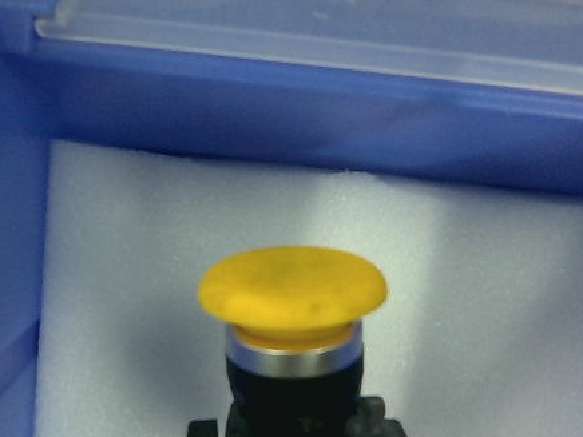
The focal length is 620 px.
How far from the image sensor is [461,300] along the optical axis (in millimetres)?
187

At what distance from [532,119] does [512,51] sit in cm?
1.6

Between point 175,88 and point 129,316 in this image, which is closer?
point 175,88

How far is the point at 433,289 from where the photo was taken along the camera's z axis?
186 millimetres

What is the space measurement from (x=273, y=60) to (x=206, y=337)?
3.47 inches

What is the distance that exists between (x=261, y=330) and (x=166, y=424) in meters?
0.075

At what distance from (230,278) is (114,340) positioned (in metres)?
0.063

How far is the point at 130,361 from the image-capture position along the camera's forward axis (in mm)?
184

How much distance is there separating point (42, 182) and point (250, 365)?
8.2 cm

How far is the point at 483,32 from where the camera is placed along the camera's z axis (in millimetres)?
148

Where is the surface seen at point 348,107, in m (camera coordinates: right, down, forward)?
(0.013, -0.026, 0.147)

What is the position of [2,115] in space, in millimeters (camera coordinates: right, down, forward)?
(-66, -24, 138)

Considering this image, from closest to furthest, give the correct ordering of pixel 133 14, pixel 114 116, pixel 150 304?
pixel 133 14, pixel 114 116, pixel 150 304

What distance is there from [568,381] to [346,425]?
87mm

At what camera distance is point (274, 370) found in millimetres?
131

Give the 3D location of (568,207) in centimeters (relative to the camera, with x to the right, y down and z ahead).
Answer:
(8.0, -0.3, 18.5)

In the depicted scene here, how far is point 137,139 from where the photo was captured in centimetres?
17.3

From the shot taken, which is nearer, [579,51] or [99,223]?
[579,51]

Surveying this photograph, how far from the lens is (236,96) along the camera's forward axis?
0.476ft

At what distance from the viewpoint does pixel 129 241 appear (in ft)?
0.585

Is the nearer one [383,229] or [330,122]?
[330,122]

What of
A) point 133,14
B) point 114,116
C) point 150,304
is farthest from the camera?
point 150,304

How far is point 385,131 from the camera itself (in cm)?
15.9
